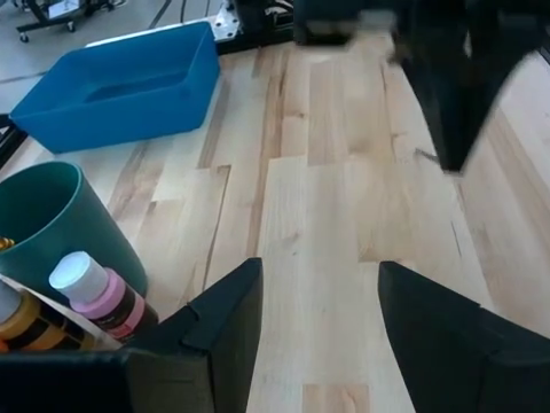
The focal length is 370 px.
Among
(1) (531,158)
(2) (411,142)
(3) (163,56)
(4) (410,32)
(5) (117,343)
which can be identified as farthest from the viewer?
(3) (163,56)

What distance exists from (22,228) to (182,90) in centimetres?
23.4

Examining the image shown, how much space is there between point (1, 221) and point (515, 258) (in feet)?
1.237

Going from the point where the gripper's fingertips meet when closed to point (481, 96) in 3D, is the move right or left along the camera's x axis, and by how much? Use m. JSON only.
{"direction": "right", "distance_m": 0.096}

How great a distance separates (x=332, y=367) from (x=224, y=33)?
54.1cm

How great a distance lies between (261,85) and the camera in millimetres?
521

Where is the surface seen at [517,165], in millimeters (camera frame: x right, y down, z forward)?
(217, -36, 323)

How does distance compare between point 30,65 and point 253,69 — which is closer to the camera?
point 253,69

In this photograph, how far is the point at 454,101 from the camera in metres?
0.194

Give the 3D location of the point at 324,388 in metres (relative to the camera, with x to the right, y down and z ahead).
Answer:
(0.033, 0.120, 0.242)

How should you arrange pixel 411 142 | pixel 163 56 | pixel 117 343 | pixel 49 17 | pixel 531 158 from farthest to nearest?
pixel 49 17
pixel 163 56
pixel 411 142
pixel 531 158
pixel 117 343

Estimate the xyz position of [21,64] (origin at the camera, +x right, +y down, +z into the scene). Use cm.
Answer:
(-223.6, -124.8, 332.9)

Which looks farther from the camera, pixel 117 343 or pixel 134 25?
pixel 134 25

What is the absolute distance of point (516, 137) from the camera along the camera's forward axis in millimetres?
346

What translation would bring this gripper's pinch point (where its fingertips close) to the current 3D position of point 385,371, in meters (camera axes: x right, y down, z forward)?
(0.059, 0.088, 0.130)

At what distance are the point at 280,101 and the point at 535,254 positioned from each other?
333 millimetres

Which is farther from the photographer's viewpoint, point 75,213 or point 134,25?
point 134,25

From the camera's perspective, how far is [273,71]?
0.538 metres

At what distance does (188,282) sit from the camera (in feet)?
1.072

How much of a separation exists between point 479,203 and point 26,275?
0.342 metres

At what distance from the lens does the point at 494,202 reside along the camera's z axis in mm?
304

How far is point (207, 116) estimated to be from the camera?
50.1 cm

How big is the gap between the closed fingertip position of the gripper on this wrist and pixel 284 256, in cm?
21.3

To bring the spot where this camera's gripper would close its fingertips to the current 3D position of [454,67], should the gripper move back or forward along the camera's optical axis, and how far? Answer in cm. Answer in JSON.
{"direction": "forward", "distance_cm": 7.8}

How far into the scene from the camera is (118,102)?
455 mm

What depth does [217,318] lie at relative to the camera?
7.0 centimetres

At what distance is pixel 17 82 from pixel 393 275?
12.558 feet
